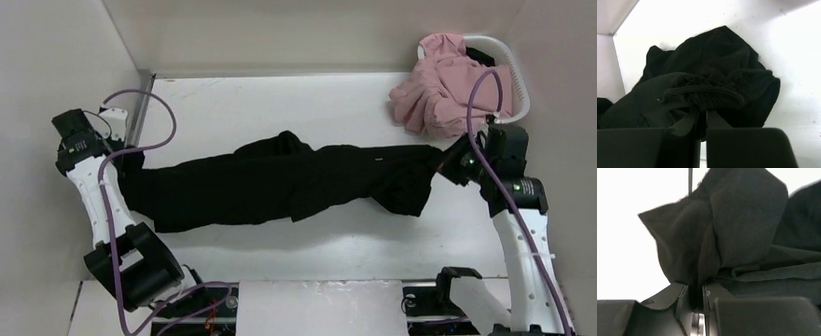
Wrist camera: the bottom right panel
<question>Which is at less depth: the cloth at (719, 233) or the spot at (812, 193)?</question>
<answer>The cloth at (719, 233)</answer>
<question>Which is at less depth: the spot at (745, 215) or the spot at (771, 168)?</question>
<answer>The spot at (745, 215)</answer>
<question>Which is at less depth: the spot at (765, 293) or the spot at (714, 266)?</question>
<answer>The spot at (714, 266)</answer>
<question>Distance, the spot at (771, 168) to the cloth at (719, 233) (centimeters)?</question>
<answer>Approximately 23.5 cm</answer>
